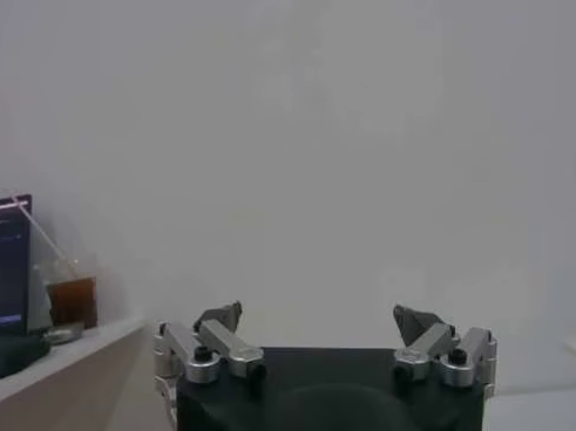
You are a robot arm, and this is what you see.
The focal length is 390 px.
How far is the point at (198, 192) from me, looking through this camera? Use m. Approximately 0.70 m.
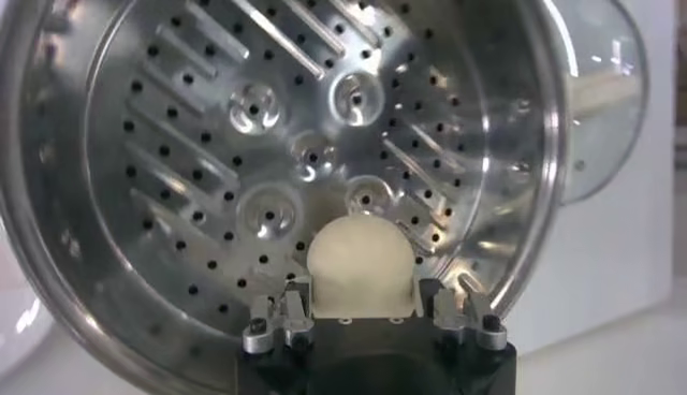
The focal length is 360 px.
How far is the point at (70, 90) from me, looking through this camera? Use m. Approximately 0.19 m.
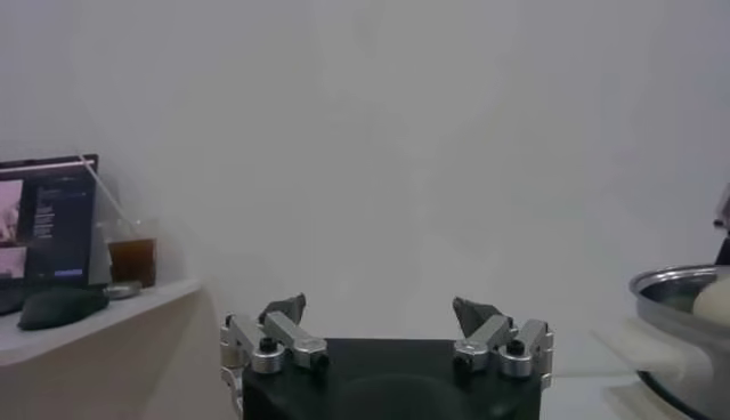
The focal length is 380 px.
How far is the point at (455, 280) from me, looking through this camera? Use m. Approximately 0.66 m.
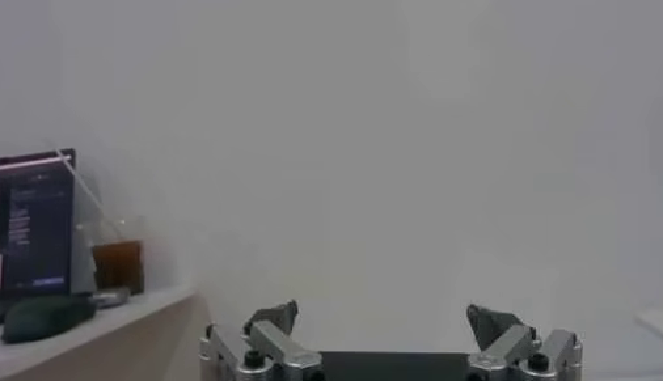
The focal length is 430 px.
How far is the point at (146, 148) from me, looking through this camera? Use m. Approximately 0.78 m.
